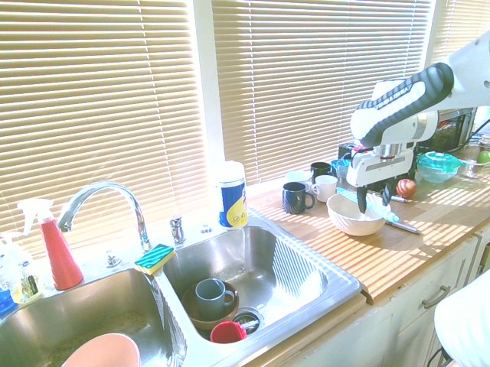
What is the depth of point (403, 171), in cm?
81.1
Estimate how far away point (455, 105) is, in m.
0.465
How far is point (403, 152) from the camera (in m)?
0.769
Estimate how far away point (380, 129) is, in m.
0.582
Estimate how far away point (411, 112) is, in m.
0.507
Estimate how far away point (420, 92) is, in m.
0.482
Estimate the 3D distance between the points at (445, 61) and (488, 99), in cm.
8.2
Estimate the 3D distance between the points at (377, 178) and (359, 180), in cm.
6.2
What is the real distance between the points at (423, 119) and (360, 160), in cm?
16.8
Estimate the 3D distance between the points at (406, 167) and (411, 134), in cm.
22.0
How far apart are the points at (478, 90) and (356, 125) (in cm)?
22.9
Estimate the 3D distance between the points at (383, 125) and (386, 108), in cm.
3.4
